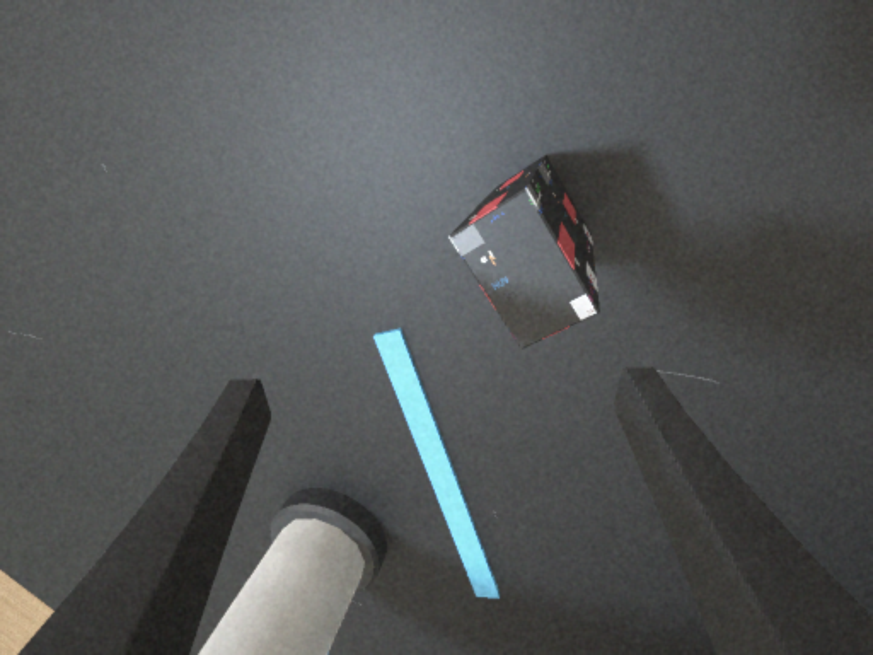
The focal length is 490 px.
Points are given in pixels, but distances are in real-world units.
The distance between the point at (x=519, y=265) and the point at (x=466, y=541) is 26 cm.
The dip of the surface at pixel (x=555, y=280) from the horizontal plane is 0°.
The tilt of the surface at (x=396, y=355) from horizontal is 1°.
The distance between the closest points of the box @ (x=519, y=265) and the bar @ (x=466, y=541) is 9 cm.
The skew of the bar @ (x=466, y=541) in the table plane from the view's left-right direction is 71°.
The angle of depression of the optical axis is 61°.
